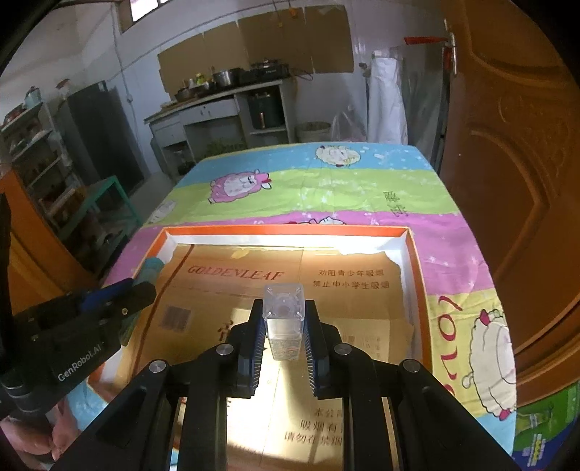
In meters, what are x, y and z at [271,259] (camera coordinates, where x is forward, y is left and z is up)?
(0.242, 0.016, -0.012)

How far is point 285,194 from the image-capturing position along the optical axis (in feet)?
1.076

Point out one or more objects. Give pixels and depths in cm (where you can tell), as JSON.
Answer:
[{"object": "small clear square bottle", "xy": [284, 322]}, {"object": "green stool", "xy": [119, 189], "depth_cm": 118.8}]

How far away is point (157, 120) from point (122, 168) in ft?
3.495

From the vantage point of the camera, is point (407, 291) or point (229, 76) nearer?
point (407, 291)

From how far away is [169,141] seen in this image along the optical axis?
1.541 metres

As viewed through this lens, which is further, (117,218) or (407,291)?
(117,218)

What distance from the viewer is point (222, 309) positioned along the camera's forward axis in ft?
0.669

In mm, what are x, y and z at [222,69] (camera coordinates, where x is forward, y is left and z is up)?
(1453, 565, 1576)

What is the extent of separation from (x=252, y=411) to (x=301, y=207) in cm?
24.7

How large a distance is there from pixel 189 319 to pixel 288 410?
12.7 centimetres

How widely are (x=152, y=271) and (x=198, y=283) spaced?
2.80 inches

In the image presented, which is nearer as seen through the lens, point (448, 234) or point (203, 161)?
point (448, 234)

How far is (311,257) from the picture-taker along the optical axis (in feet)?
0.768

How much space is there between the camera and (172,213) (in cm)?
35.6

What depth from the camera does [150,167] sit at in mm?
2316

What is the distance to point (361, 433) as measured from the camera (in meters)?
0.038

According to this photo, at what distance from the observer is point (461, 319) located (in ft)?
0.509
